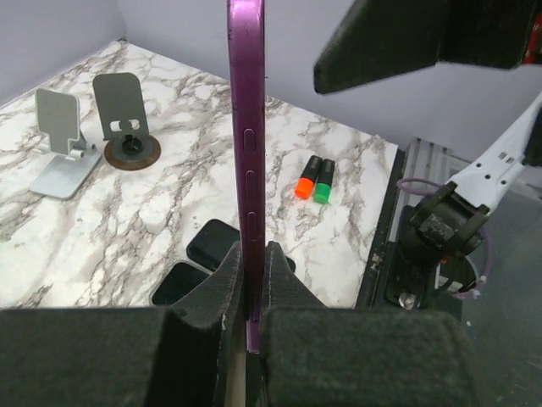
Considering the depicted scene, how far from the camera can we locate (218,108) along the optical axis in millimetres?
696

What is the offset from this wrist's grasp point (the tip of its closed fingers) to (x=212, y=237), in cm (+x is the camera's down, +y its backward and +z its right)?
(2.6, -34.2, -8.3)

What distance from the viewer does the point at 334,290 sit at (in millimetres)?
482

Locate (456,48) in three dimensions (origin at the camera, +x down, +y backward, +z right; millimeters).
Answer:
(-77, -159, 88)

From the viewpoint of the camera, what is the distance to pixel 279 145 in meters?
0.655

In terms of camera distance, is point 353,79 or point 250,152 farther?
point 353,79

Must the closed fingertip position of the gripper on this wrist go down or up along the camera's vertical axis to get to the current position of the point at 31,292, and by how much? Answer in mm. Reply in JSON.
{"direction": "down", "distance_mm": 89}

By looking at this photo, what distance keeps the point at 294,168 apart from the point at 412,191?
22.5cm

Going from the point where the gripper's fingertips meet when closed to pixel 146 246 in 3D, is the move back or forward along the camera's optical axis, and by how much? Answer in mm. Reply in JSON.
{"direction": "forward", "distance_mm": 329}

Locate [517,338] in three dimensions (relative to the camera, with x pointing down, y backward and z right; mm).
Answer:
(189, -473, 351)

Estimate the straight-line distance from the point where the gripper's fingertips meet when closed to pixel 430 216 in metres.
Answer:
0.352

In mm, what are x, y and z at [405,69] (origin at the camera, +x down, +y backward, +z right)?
(-66, -158, 63)

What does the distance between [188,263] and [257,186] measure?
39.6 cm

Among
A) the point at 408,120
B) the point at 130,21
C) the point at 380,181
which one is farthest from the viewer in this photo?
the point at 130,21

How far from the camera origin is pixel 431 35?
0.156m

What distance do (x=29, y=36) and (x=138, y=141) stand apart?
0.981 feet

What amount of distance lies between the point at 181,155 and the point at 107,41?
16.90 inches

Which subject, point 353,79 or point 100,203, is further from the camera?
point 100,203

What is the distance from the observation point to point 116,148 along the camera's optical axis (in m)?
0.573

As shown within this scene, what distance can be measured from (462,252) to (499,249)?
0.208m

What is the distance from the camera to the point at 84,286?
1.411ft

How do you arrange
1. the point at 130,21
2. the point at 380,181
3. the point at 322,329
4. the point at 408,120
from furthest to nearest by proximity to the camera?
1. the point at 130,21
2. the point at 408,120
3. the point at 380,181
4. the point at 322,329

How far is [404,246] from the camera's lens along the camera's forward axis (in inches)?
20.32

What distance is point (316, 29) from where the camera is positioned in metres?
0.641

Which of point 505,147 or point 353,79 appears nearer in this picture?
point 353,79

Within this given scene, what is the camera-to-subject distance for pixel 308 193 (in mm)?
575

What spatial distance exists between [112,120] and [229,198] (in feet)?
0.719
